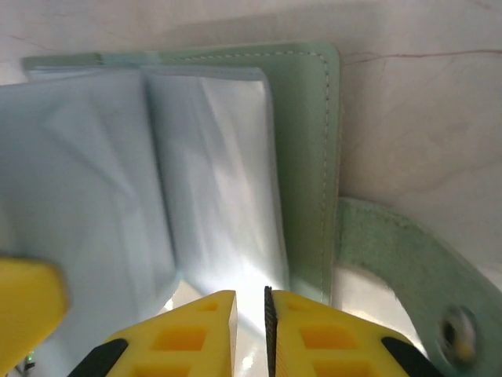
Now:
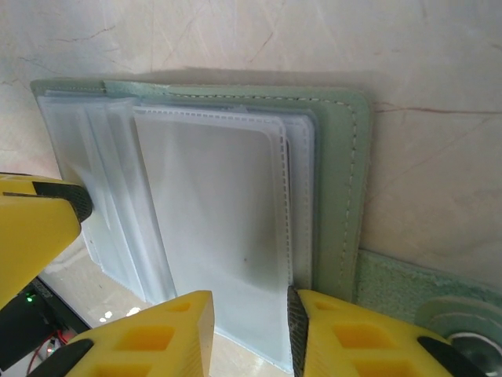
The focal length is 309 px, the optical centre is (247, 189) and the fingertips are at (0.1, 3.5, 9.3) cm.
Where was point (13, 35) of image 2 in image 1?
[6, 14]
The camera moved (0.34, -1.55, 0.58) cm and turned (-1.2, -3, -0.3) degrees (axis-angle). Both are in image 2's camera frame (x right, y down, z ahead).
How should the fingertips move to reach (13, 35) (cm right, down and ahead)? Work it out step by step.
Same point in image 1: (6, 14)
Lens distortion: small
Corrected for the turn = (6, 14) rotated by (1.2, 3, 0.3) degrees = (29, 11)
Disparity in y = 11 - 35 = -24 px
Pixels from centre = 11 - 189 = -178 px
Depth = (focal length · move down - pixels from centre · move ahead) / disparity = (309 · (-1.55) - (-178) · 0.58) / (-24) = (-478.95 - (-103.24)) / (-24) = -375.71 / (-24) = 15.7 cm
Right of the camera = (x - centre x) · depth / focal length = (13 - 247) · 15.7 / 309 = -11.9 cm
Down from the camera = (y - centre y) · depth / focal length = (35 - 189) · 15.7 / 309 = -7.8 cm
From the fingertips = (right, down, depth) - fingertips = (-11.9, -7.8, 15.7) - (0.1, 3.5, 9.3) = (-12.0, -11.3, 6.4) cm
If I closed now, would that point be between the fingertips? no
